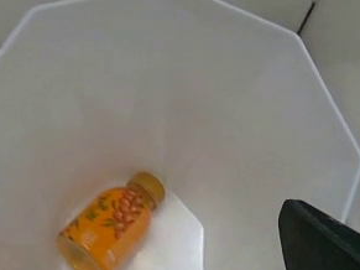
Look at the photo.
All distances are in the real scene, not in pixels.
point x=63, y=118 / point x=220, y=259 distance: 0.235 metres
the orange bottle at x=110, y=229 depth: 0.437 metres
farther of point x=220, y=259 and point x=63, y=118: Point x=220, y=259
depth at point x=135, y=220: 0.455 metres
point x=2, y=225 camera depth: 0.296 metres
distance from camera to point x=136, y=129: 0.451 metres
